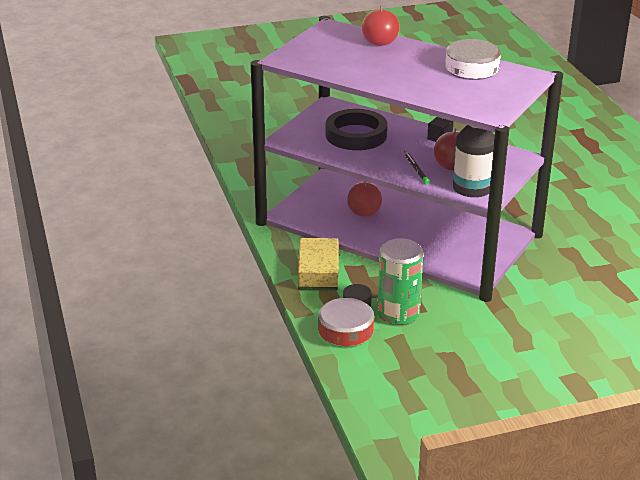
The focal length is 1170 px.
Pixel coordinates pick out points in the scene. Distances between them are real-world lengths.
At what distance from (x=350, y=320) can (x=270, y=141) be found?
0.377 meters

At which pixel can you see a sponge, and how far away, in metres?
(318,264), 1.881 metres

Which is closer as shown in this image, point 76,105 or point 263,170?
point 263,170

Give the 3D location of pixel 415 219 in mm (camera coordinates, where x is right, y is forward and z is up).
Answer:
(166, 2044, 36)

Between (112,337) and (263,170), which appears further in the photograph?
(112,337)

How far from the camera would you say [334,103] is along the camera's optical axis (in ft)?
6.852

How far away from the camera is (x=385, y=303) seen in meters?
1.794

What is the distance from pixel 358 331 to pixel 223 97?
0.869 meters

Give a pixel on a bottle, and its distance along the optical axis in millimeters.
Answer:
[473, 162], 1789 millimeters

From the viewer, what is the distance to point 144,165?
3.927 m

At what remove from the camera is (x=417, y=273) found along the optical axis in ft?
5.788

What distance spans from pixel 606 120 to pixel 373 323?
0.861 metres

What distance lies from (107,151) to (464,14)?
1612mm

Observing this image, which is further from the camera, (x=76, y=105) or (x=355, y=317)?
(x=76, y=105)

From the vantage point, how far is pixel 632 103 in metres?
4.313

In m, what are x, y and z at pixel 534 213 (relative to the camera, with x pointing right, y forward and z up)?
(0.364, 1.992, 0.045)

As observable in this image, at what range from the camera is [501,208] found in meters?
1.807

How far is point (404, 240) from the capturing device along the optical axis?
1.787 m

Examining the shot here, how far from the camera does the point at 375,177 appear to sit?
1873 mm
